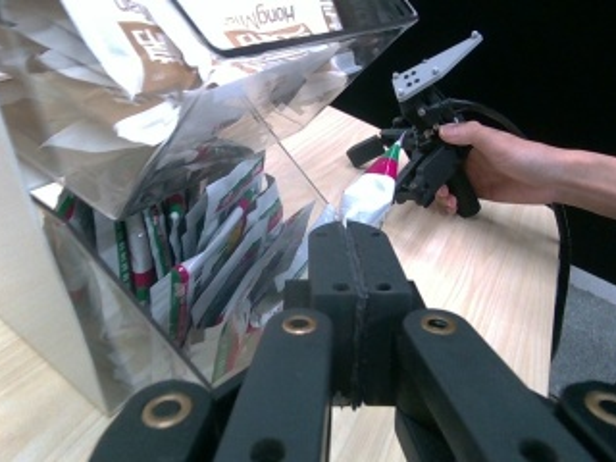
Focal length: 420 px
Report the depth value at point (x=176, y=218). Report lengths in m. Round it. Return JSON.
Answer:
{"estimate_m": 0.18}
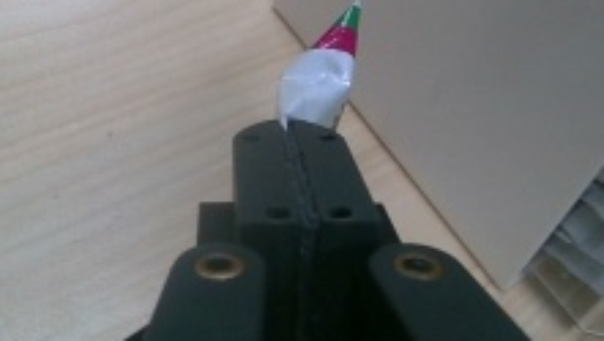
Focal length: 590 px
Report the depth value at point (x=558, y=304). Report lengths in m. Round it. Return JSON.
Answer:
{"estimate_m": 0.19}
